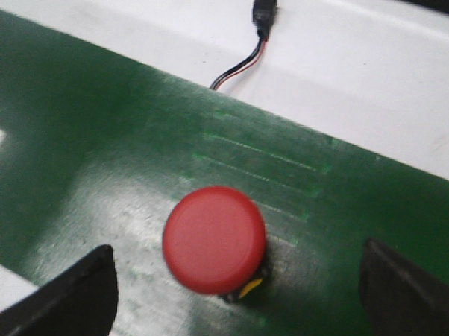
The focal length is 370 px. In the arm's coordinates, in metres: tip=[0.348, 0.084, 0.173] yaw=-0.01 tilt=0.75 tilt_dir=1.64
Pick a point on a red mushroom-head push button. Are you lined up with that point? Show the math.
Red mushroom-head push button: pixel (214, 238)
Going straight down, the gripper lands at: (249, 277)
Offset right in the picture ≈ -0.013 m
Offset up in the picture ≈ 0.015 m
Picture right, in the arm's axes = (cos(yaw), sin(yaw)) = (cos(-0.01), sin(-0.01)) = (1.000, -0.010)
Picture up, in the arm's axes = (-sin(yaw), cos(yaw)) = (0.010, 1.000)
Move = offset right × picture right + offset up × picture up = -0.013 × (1.000, -0.010) + 0.015 × (0.010, 1.000) = (-0.013, 0.015) m
New position = tip + move = (0.348, 0.084) + (-0.013, 0.015) = (0.335, 0.099) m
Distance to move = √((-0.013)² + 0.015²) = 0.01985 m
Lined up (within 0.02 m)? 0.01985 < 0.02, so yes
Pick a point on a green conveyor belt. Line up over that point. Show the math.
Green conveyor belt: pixel (90, 134)
Going straight down, the gripper lands at: (249, 277)
Offset right in the picture ≈ -0.103 m
Offset up in the picture ≈ 0.098 m
Picture right, in the arm's axes = (cos(yaw), sin(yaw)) = (cos(-0.01), sin(-0.01)) = (1.000, -0.010)
Picture up, in the arm's axes = (-sin(yaw), cos(yaw)) = (0.010, 1.000)
Move = offset right × picture right + offset up × picture up = -0.103 × (1.000, -0.010) + 0.098 × (0.010, 1.000) = (-0.102, 0.099) m
New position = tip + move = (0.348, 0.084) + (-0.102, 0.099) = (0.246, 0.183) m
Distance to move = √((-0.102)² + 0.099²) = 0.142 m
Already lined up (within 0.02 m)? 0.142 ≥ 0.02, so no
